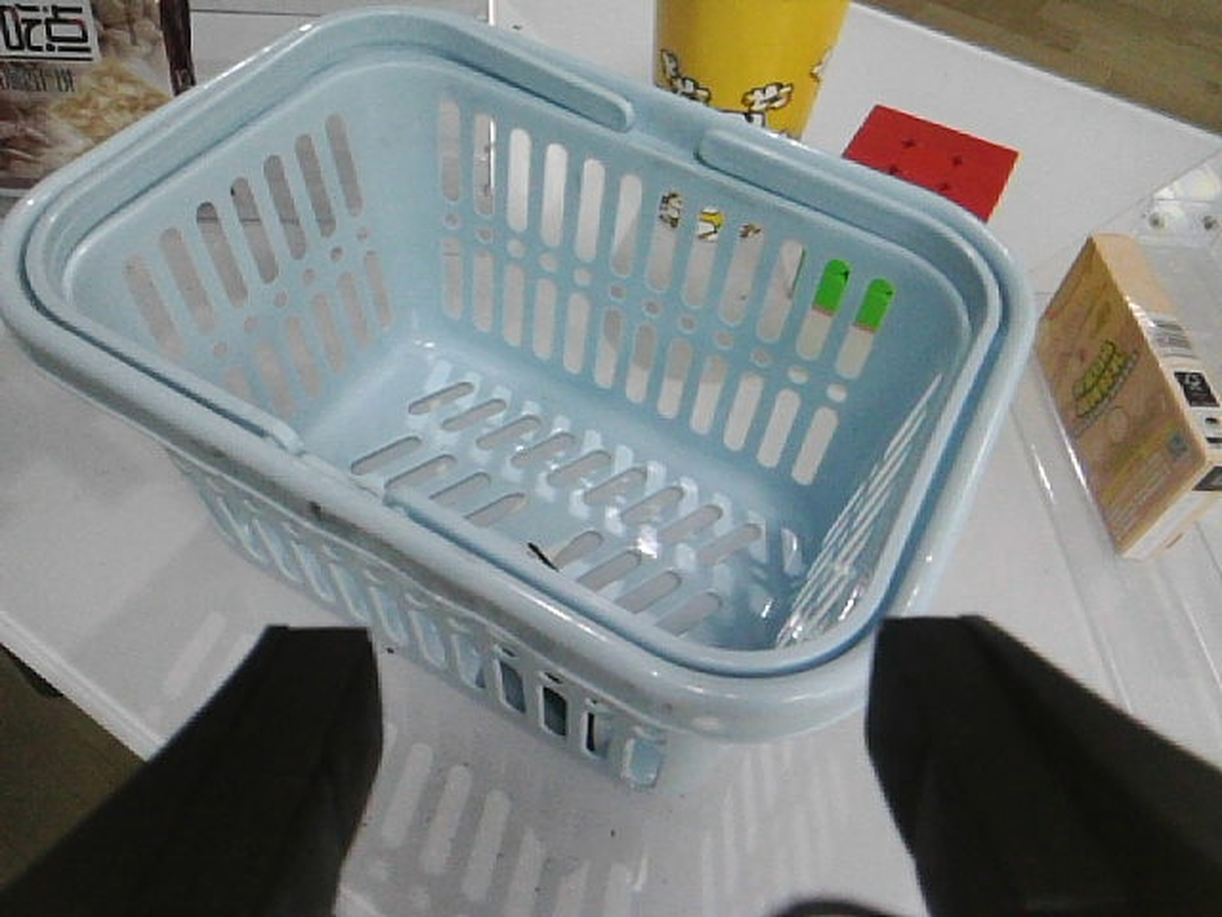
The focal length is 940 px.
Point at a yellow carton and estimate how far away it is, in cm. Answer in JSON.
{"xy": [1135, 396], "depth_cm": 47.1}
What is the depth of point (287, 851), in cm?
7.8
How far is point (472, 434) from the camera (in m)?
0.497
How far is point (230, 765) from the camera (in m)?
0.084
